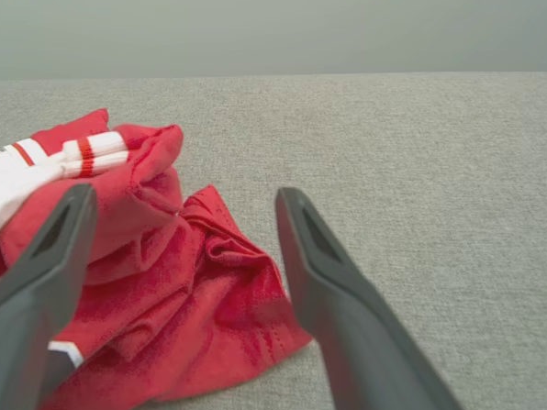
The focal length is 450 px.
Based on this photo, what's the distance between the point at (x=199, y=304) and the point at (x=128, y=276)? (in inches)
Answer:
About 1.3in apart.
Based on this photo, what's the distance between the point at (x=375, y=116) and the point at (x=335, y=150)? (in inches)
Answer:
About 2.3in apart.
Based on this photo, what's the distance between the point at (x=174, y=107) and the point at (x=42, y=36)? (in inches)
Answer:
About 15.2in apart.
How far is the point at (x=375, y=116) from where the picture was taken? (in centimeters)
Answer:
Approximately 34.1cm.
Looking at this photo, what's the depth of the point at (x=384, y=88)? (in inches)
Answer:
Approximately 15.3in.
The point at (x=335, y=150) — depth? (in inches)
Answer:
Maybe 11.9in.
